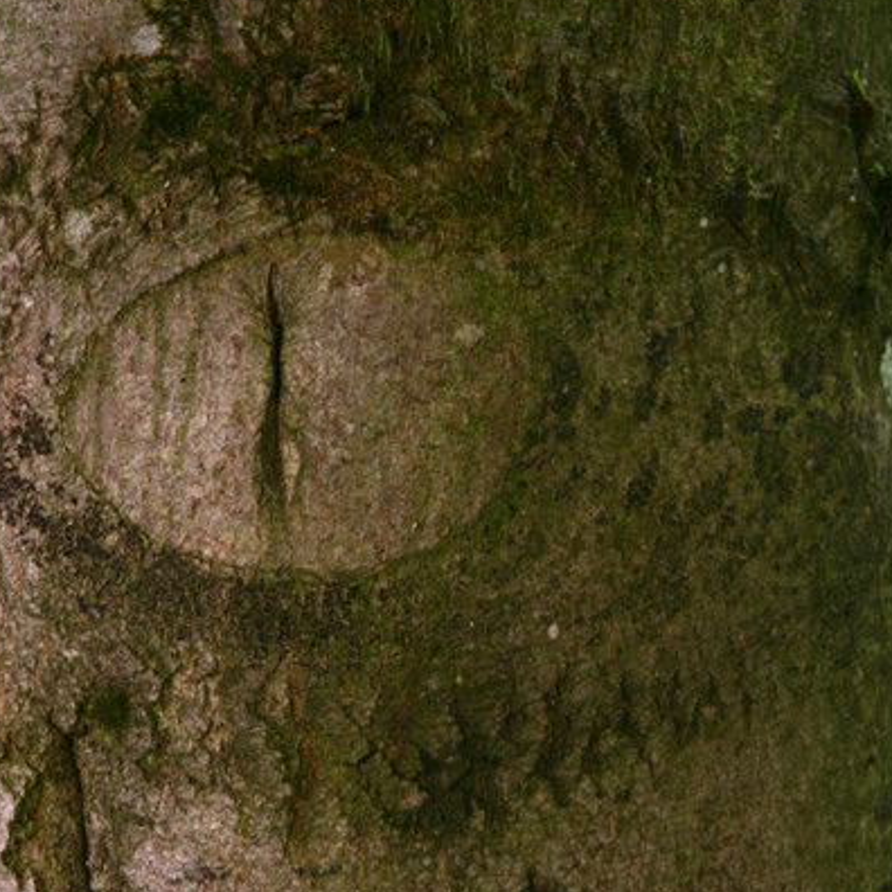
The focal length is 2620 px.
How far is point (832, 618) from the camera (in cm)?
59.4
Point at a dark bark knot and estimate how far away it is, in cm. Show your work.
Location: (305, 402)
Edges: (70, 429), (525, 379)
Span in the image = √((525 − 70)² + (429 − 379)²) = 458 px
True span ≈ 9.8 cm
Distance = focal length × true span / span in the image = 2620 × 9.8 / 458 = 56.1 cm
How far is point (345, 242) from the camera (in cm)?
56.4
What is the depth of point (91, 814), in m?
0.564
